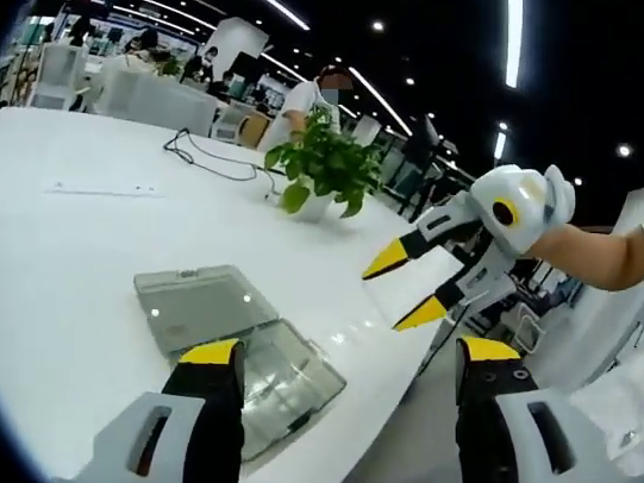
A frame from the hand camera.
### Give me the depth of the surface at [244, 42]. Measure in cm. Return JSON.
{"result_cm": 399.1}

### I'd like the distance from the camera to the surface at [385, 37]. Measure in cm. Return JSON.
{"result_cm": 292.1}

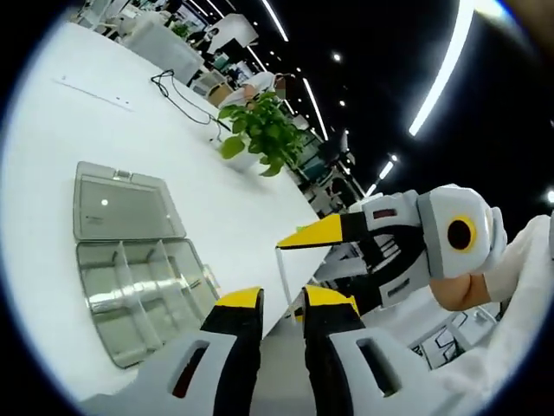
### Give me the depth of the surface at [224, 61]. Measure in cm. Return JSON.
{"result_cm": 268.6}

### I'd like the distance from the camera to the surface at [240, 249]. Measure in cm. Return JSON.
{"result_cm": 39.1}

